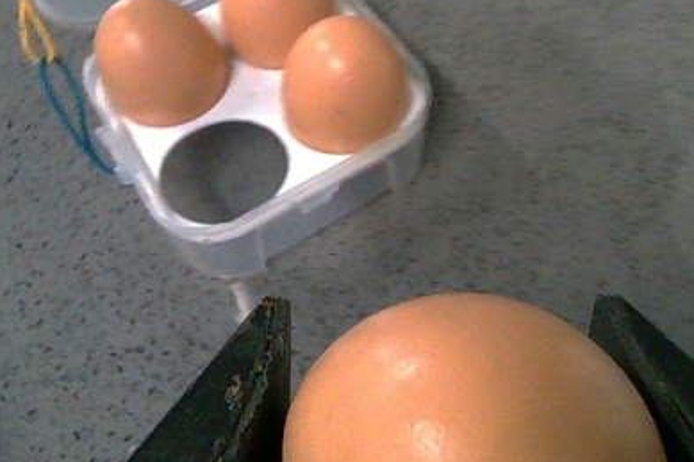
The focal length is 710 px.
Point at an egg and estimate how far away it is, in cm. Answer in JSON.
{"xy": [468, 439], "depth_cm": 6.7}
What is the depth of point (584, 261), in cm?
23.6
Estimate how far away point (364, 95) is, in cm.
21.3
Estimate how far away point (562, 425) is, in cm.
6.8
